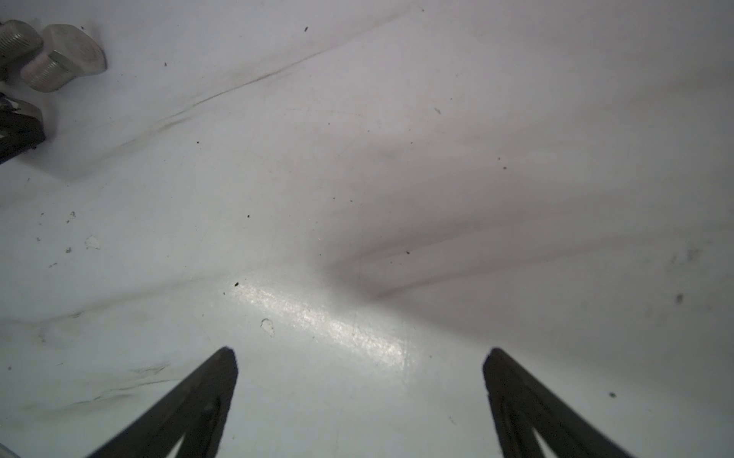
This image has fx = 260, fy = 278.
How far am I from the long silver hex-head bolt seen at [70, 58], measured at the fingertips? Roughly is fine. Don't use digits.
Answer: Twenty-two centimetres.
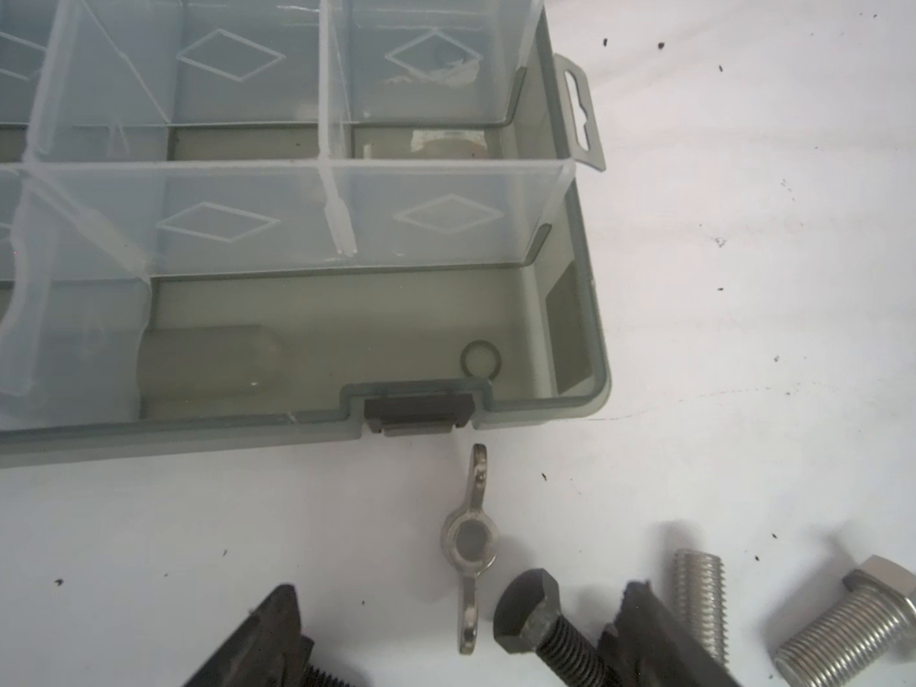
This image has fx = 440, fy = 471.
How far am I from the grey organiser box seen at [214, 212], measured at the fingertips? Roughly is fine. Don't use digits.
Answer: Twelve centimetres.
